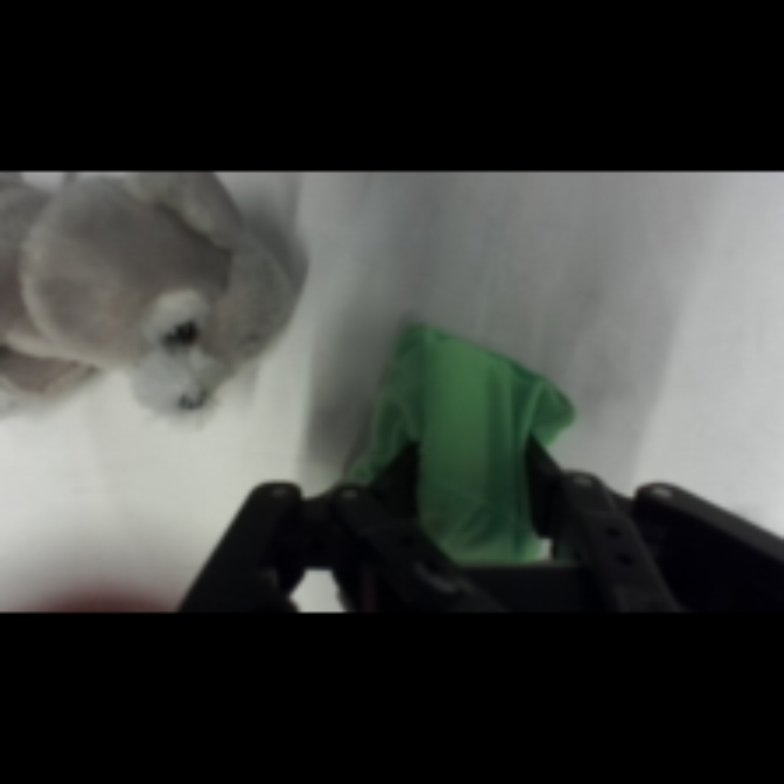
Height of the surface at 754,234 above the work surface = 0.0 cm
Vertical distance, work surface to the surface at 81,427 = 0.0 cm
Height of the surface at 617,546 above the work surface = 9.7 cm
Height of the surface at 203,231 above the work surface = 6.0 cm
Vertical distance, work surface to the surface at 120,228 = 6.3 cm
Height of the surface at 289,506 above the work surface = 7.5 cm
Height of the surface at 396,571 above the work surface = 10.3 cm
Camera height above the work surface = 17.3 cm
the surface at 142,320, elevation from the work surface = 6.2 cm
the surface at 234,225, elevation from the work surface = 5.7 cm
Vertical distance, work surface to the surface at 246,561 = 9.4 cm
